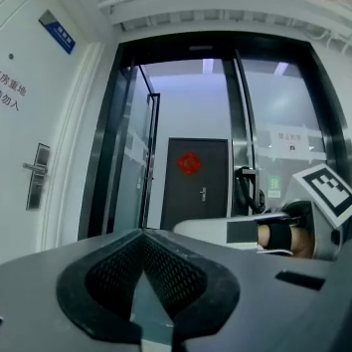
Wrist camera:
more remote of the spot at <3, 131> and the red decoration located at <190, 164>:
red decoration located at <190, 164>
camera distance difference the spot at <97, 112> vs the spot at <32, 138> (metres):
0.46
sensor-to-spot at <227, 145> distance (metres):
3.58
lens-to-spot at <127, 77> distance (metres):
1.13
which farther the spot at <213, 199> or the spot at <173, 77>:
spot at <173, 77>
